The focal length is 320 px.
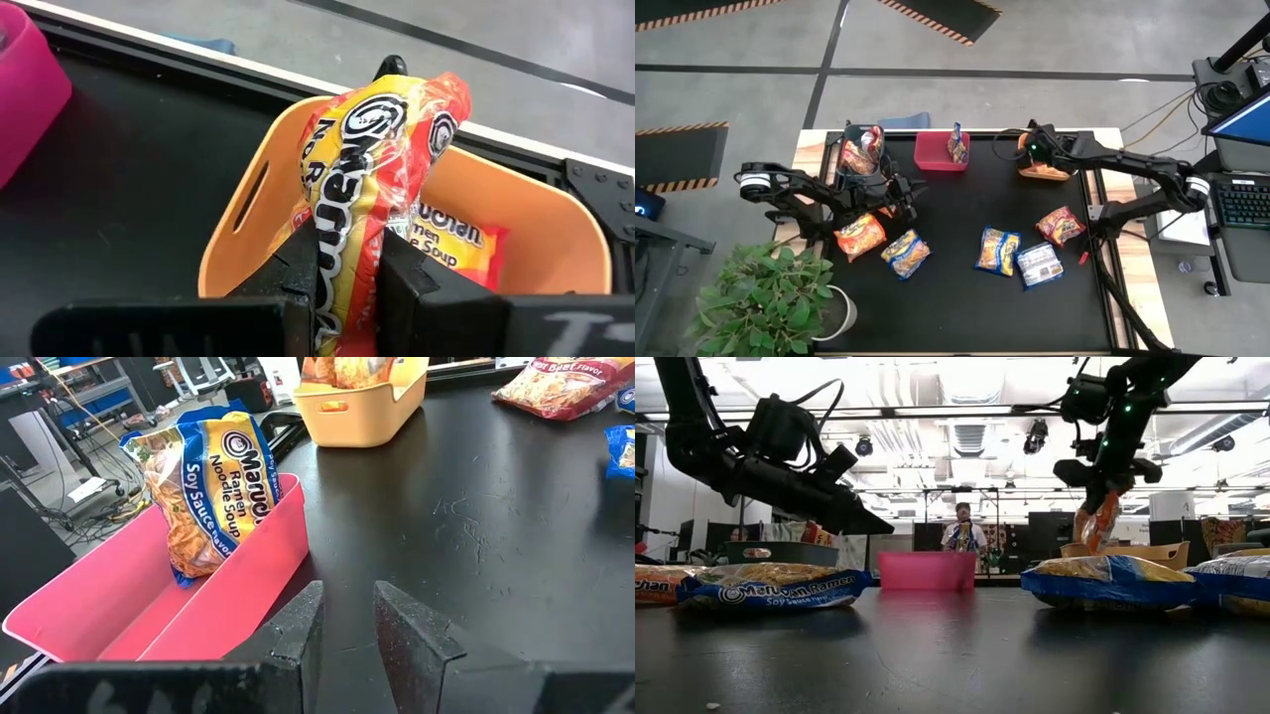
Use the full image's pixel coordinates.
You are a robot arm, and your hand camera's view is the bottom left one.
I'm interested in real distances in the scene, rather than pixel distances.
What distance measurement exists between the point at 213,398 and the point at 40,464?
6.176 feet

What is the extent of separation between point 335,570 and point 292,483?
77mm

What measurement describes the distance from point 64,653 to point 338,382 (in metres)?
0.356

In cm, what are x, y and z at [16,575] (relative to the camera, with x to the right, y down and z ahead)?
(-176.6, 21.7, 185.1)

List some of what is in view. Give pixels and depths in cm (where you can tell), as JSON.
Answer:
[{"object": "blue-and-yellow soy sauce packet", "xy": [214, 491], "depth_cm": 25.3}, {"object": "red bin", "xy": [179, 600]}]

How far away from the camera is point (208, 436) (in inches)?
9.03

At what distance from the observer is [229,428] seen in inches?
8.93

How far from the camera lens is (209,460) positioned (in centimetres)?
23.8

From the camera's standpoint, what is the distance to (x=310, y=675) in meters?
0.073

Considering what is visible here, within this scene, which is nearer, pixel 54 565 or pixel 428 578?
pixel 428 578

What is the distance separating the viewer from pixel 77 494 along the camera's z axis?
8.495 ft

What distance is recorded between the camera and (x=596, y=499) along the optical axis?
0.248 m

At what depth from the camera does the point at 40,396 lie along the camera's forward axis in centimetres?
232.2

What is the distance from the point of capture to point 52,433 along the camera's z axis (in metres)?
2.683

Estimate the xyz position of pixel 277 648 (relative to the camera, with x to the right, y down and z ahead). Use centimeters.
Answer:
(-0.8, 2.1, 6.3)

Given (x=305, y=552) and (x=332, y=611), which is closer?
(x=332, y=611)

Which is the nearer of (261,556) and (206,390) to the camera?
(261,556)

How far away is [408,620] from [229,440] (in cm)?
20.0
